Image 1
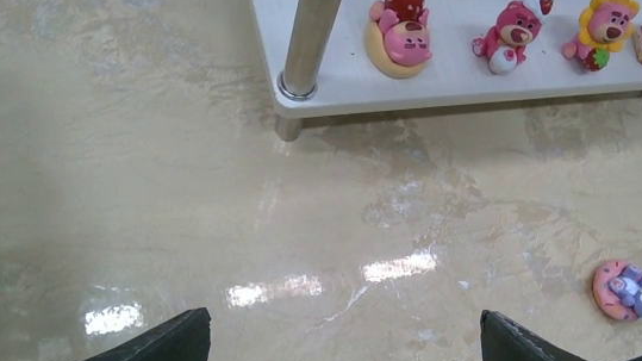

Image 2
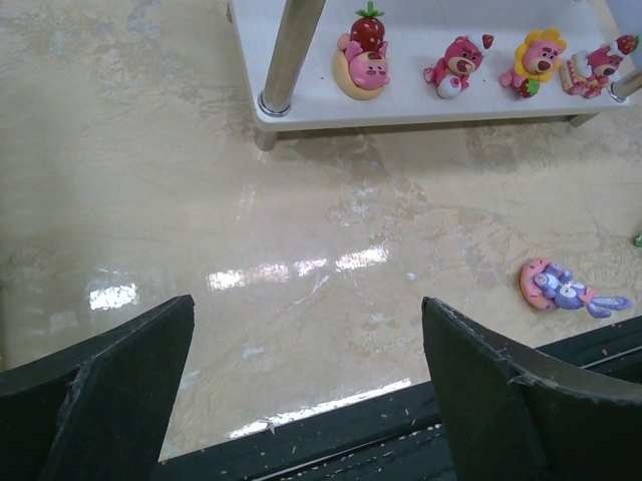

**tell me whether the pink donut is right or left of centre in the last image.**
right

